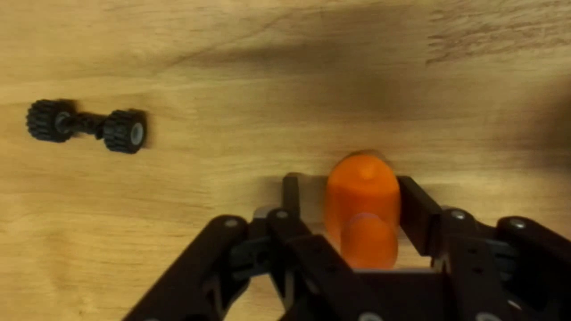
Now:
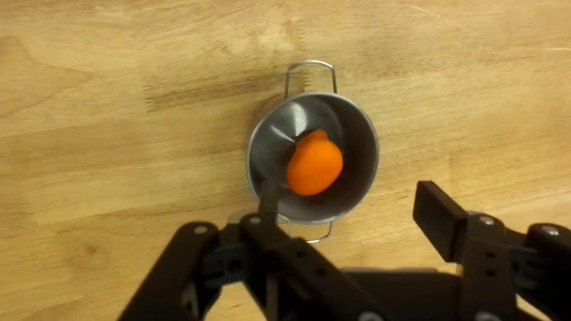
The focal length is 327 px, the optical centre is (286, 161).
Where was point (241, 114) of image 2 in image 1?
out of view
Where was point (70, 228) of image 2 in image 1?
hidden
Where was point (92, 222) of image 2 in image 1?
hidden
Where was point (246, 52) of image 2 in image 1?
out of view
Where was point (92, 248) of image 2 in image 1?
hidden
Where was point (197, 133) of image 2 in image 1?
[504, 110]
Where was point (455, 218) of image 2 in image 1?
on the gripper
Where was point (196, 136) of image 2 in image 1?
[501, 113]
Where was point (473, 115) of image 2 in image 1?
out of view
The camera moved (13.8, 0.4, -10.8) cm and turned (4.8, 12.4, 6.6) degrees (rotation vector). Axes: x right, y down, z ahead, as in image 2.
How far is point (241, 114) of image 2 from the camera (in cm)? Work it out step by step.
In image 1: out of view, so can't triangulate
Depth by eye ≈ 27.8 cm
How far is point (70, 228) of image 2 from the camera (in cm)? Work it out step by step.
In image 1: hidden, so can't triangulate
Depth by eye ≈ 28.2 cm
